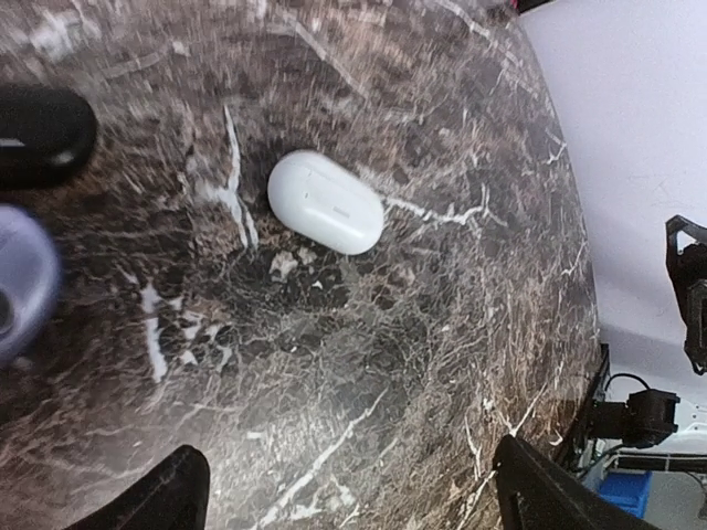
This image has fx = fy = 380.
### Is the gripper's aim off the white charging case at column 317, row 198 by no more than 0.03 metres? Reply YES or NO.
NO

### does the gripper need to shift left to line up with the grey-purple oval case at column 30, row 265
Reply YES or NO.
YES

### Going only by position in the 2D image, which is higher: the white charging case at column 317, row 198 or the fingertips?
the white charging case at column 317, row 198

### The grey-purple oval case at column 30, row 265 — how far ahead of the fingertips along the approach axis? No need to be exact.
2 centimetres

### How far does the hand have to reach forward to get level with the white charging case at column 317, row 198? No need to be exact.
11 centimetres

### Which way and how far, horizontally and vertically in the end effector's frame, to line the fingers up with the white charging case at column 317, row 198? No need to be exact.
2 centimetres left, 5 centimetres up

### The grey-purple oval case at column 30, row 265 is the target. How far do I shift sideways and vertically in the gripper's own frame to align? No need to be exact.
10 centimetres left, 5 centimetres up

